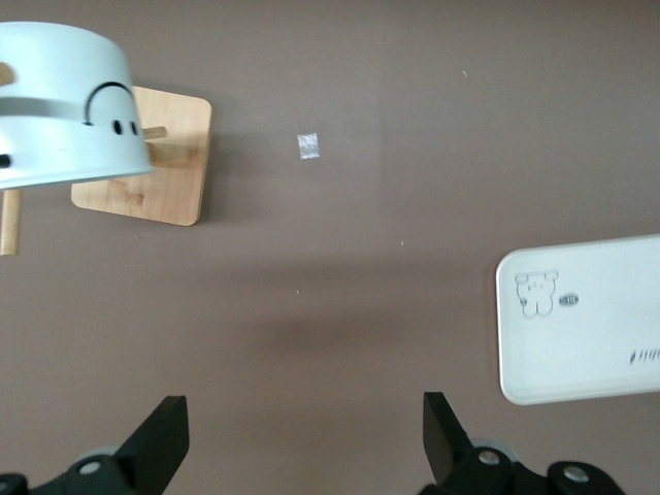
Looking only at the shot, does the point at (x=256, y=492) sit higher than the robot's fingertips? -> No.
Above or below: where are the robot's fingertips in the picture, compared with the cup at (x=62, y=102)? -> Below.
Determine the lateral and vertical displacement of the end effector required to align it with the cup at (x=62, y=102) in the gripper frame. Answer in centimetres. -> Left 14.6 centimetres, up 14.2 centimetres.
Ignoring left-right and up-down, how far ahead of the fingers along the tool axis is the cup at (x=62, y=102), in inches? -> 3.0 inches.
